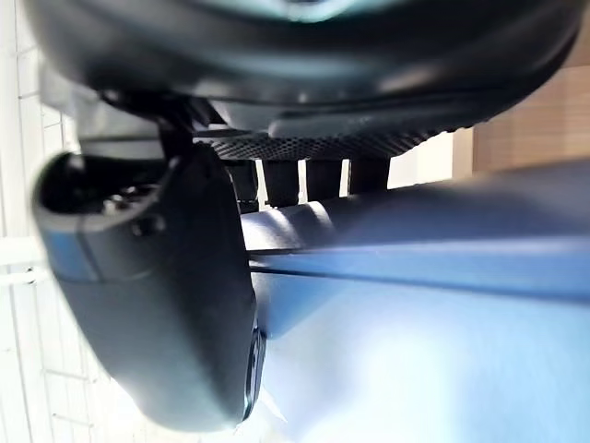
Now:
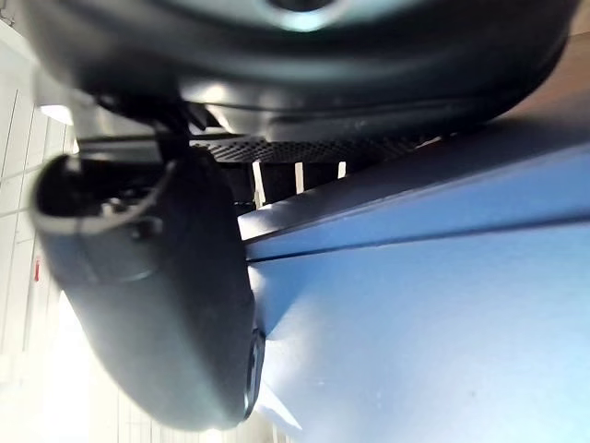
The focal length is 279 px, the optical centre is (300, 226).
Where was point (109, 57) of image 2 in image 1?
on the gripper
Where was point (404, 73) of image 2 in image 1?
moved
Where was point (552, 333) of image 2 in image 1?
out of view
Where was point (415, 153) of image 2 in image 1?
moved
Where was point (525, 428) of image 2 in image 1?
out of view
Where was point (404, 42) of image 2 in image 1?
on the gripper
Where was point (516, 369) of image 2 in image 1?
out of view
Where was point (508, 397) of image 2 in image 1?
out of view
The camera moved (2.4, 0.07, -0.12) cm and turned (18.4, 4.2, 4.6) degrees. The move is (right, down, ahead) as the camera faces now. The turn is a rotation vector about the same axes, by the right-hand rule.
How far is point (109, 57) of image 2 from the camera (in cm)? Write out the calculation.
In image 1: it moves with the camera, so can't triangulate
Depth by eye ≈ 4.3 cm
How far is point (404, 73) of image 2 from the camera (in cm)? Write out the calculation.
In image 1: it moved, so can't triangulate
Depth by eye ≈ 4.7 cm
